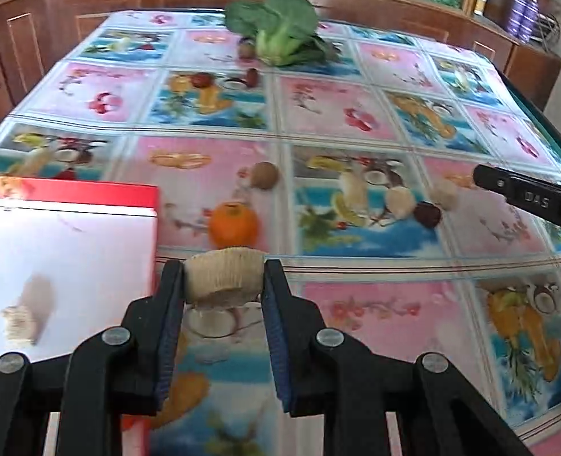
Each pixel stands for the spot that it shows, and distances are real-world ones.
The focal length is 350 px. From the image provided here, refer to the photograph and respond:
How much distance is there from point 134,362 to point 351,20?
54.75 inches

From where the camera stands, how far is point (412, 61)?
52.2 cm

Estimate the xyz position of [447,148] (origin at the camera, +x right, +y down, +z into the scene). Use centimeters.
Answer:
(19.8, -8.4, 37.0)

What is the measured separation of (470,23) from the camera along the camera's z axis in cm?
114.3

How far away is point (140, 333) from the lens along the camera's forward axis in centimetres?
8.1

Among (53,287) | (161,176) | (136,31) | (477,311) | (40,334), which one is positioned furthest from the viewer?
(136,31)

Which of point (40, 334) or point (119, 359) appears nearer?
point (119, 359)

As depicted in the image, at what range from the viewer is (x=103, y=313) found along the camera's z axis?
18.8 centimetres

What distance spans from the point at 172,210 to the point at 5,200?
135 millimetres

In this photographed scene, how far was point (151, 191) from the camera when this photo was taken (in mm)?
229

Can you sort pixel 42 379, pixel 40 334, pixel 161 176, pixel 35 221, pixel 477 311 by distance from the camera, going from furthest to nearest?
pixel 161 176
pixel 477 311
pixel 35 221
pixel 40 334
pixel 42 379

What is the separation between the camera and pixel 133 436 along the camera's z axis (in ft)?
0.476

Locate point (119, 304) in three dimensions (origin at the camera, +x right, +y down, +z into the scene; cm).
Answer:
(-9.5, 4.9, 19.4)

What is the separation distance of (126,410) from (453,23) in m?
1.607

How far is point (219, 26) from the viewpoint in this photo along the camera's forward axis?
1.664 feet

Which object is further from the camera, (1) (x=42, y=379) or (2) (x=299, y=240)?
(2) (x=299, y=240)

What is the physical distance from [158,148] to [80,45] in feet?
0.964

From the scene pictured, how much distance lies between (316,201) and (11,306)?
23.8 cm

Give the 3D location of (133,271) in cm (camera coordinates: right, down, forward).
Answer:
(-9.3, 3.0, 21.1)

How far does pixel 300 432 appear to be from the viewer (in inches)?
6.68

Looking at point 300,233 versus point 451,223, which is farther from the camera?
point 451,223

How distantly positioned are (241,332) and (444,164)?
277mm

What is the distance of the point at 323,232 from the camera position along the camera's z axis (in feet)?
0.871
